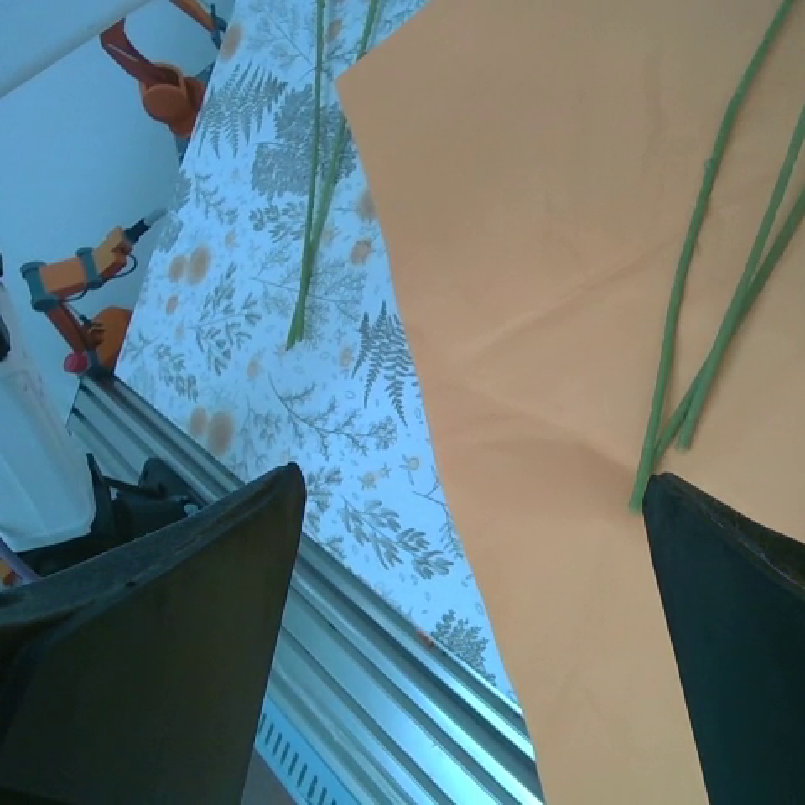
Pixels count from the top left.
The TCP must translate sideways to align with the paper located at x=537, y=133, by 36 millimeters to the right.
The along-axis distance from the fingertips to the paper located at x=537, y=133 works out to 315 millimeters.
